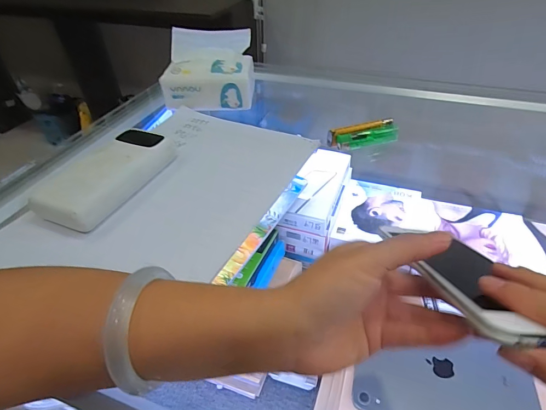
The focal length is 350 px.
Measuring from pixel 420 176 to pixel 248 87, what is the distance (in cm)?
40.4

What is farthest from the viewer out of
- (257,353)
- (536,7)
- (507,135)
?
(536,7)

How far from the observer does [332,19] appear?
56.38 inches

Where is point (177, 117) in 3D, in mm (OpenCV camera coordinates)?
(-130, -119, 480)

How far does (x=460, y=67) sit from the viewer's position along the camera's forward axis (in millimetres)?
1419

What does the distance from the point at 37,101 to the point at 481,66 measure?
7.682 ft

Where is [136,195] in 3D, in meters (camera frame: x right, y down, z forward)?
(-0.136, -0.009, 0.353)

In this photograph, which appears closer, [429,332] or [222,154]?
[429,332]

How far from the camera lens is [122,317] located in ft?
0.603

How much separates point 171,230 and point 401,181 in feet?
1.603

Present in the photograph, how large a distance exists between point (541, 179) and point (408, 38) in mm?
986

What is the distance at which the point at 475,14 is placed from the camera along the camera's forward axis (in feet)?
4.249

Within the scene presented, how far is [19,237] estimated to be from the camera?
1.124 ft

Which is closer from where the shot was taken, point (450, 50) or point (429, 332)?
point (429, 332)

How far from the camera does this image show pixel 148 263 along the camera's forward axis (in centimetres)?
35.5

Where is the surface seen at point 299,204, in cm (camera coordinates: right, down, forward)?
(4.2, -0.1, 55.6)

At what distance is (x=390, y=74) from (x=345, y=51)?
222 mm

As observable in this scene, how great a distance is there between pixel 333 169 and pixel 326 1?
42.11 inches

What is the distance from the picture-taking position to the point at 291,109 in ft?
2.798

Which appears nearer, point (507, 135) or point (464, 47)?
point (507, 135)

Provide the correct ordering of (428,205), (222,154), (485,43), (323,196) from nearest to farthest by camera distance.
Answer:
(222,154) → (323,196) → (428,205) → (485,43)

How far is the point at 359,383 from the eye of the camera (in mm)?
394

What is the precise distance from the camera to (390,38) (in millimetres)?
1448
